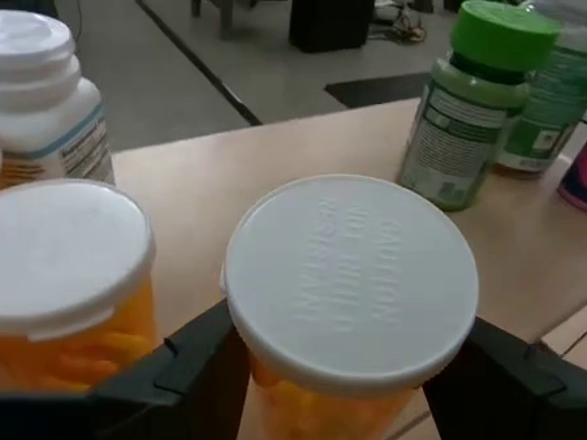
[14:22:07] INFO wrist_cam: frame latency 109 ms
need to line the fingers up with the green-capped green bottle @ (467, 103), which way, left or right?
right

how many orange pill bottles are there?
two

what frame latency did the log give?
109 ms

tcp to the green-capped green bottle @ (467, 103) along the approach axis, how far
4.3 inches

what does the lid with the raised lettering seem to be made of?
it looks like white plastic.

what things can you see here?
a few pill bottles, a couple of green bottles, a white bottle and dark gripper fingers around a table top.

